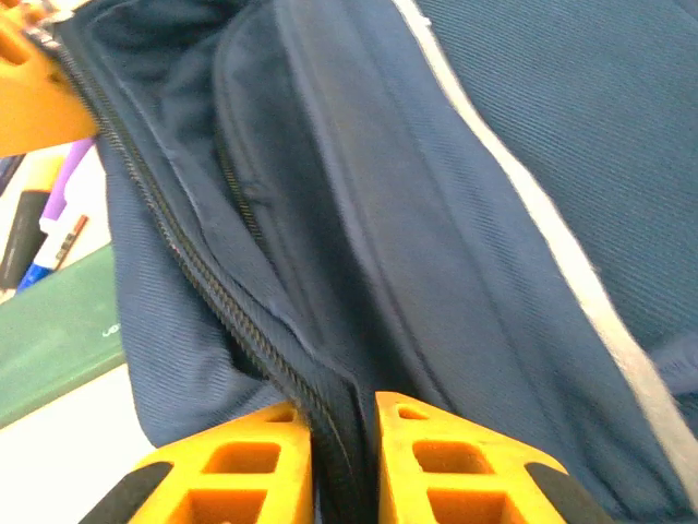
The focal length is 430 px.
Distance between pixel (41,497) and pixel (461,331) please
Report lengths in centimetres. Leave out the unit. 26.4
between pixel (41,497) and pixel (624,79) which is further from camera pixel (41,497)
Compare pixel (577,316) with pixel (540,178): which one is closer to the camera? pixel (577,316)
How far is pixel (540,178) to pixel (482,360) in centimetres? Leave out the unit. 7.4
